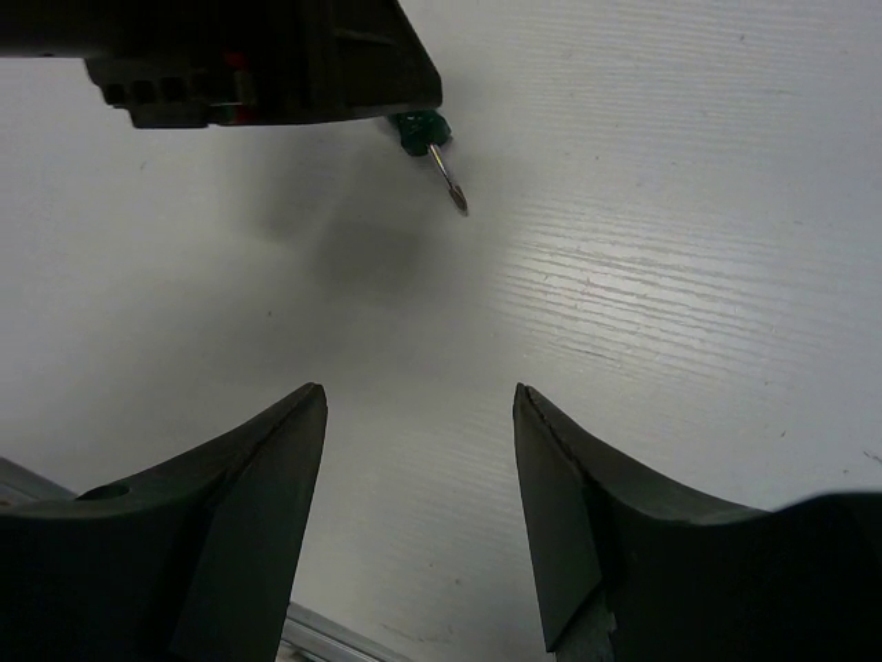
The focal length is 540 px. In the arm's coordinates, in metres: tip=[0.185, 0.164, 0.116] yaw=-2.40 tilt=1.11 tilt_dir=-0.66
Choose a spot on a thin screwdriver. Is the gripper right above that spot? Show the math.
Thin screwdriver: pixel (423, 130)
Going straight down, the gripper lands at: (501, 418)
Offset right in the image ≈ -0.031 m
Offset up in the image ≈ 0.137 m
Image right, in the arm's axes = (cos(yaw), sin(yaw)) = (cos(-2.40), sin(-2.40)) = (-0.737, -0.675)
Image up, in the arm's axes = (-sin(yaw), cos(yaw)) = (0.675, -0.737)
Move = offset right × image right + offset up × image up = -0.031 × (-0.737, -0.675) + 0.137 × (0.675, -0.737) = (0.115, -0.080) m
Goal = tip + move = (0.185, 0.164) + (0.115, -0.080) = (0.300, 0.084) m
Distance to move = √(0.115² + (-0.080)²) = 0.140 m
Lined up (within 0.02 m)? 0.140 ≥ 0.02, so no
